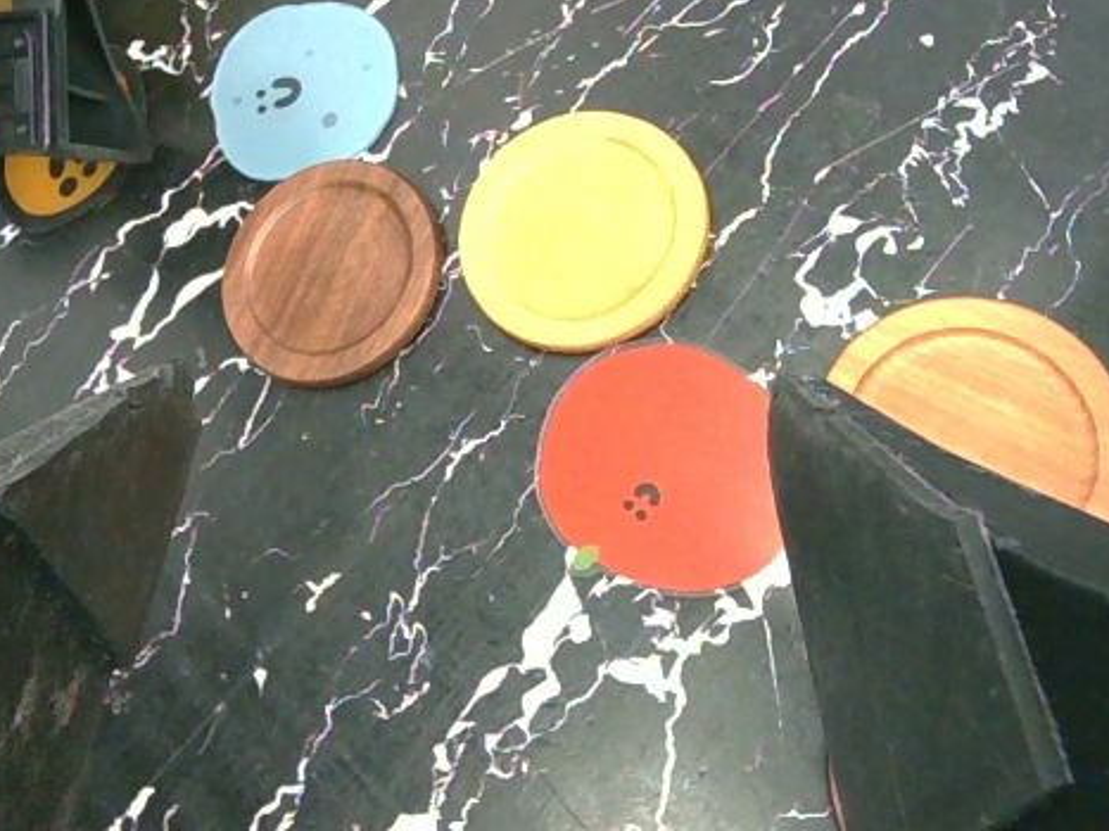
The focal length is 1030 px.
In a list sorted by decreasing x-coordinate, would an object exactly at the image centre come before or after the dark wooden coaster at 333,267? before
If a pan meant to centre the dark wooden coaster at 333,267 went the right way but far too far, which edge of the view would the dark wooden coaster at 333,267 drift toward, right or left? right
